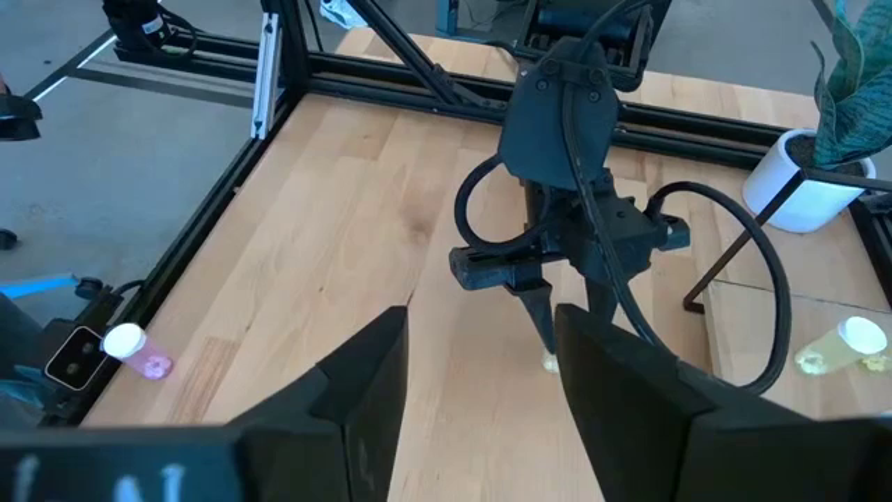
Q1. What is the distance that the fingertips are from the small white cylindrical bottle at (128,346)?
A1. Approximately 14.0 inches.

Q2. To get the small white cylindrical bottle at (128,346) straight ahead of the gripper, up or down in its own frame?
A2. Down.

